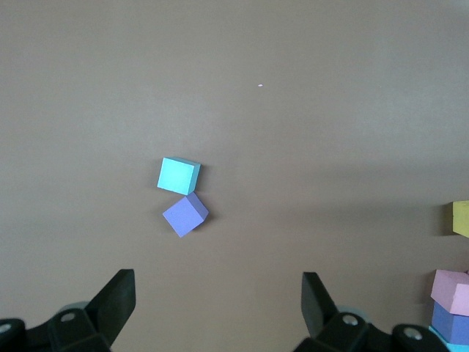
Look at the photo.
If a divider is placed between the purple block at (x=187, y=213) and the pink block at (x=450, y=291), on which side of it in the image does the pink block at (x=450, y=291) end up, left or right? Right
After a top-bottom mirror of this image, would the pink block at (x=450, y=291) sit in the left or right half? Right
